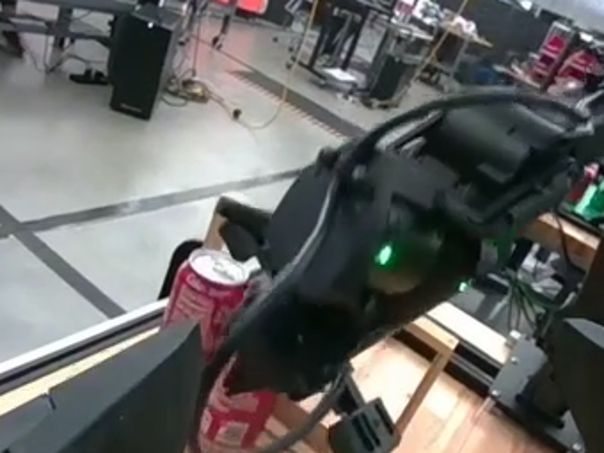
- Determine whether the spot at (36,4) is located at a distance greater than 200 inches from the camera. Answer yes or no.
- no
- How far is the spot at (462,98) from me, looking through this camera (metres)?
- It's about 0.322 metres away.
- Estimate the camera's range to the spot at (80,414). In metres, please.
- Maybe 0.069 metres.
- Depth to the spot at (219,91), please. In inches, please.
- Around 186.4 inches.
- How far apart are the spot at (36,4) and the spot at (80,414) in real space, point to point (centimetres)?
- Somewhere around 433.7 centimetres.
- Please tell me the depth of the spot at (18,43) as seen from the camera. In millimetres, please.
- I'd say 3764 millimetres.
